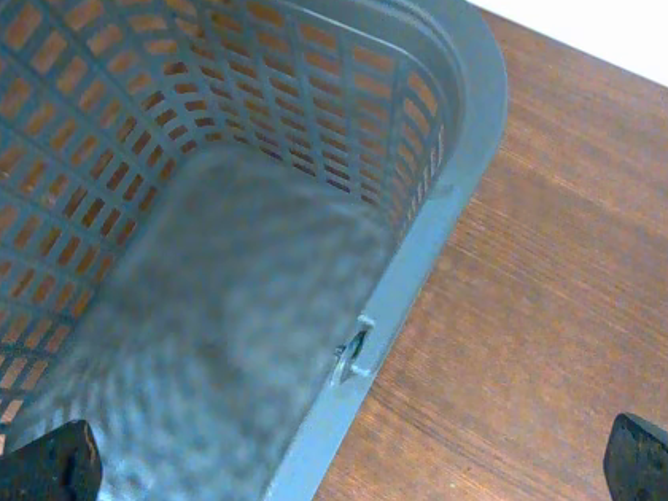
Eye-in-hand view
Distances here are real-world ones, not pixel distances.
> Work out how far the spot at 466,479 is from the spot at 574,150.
Approx. 330 millimeters
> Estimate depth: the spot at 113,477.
Approx. 443 millimeters
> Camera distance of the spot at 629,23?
Approx. 482 millimeters
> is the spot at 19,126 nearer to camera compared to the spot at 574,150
Yep
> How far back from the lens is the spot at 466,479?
Approx. 433 millimeters
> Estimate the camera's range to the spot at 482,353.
Approx. 461 millimeters
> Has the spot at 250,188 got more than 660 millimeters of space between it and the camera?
Nope
